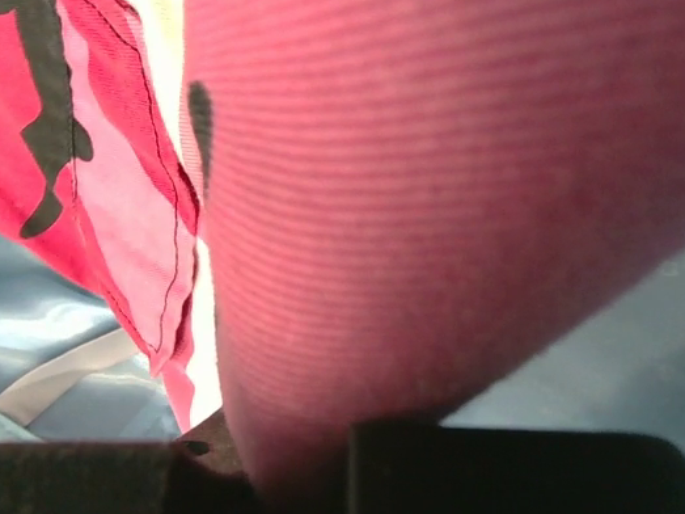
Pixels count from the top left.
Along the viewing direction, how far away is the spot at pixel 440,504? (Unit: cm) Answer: Roughly 3.0 cm from the viewpoint.
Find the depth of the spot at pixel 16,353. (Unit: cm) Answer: 32.1 cm or so.
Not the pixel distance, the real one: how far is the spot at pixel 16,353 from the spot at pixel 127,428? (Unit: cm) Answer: I'd say 7.5 cm.
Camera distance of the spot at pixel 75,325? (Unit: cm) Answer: The depth is 32.0 cm.
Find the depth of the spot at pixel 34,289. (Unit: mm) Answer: 326 mm or so.
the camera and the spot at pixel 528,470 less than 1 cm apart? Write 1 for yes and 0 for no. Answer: 0
